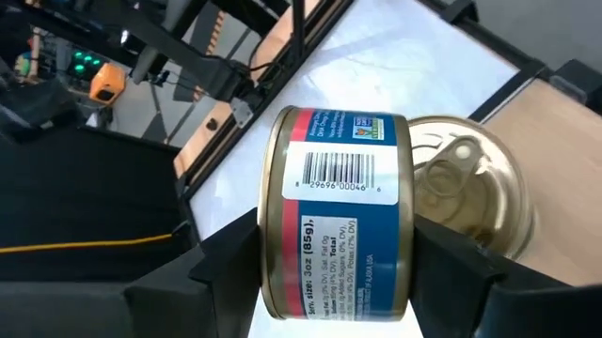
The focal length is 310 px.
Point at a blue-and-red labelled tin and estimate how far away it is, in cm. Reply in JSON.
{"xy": [339, 207], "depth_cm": 8.5}
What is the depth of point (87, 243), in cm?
145.0
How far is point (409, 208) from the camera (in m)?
0.086
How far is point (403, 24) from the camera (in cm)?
53.5
